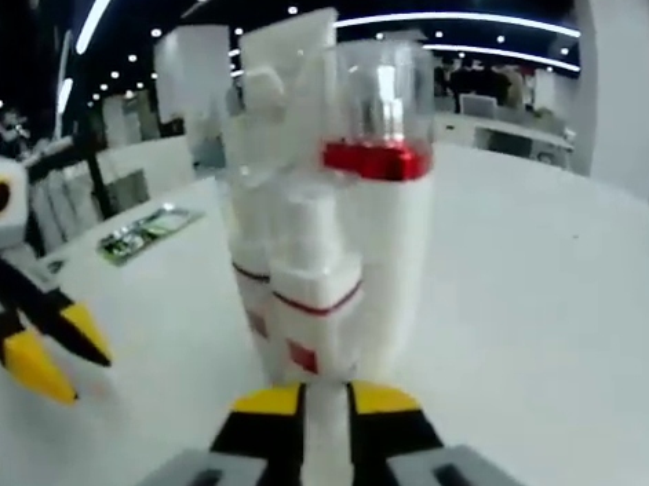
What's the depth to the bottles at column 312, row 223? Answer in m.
0.089
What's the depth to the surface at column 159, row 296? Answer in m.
0.236
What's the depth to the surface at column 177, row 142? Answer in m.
1.882
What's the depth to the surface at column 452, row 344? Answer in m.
0.170
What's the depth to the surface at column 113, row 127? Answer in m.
3.645
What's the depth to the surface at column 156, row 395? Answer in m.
0.143
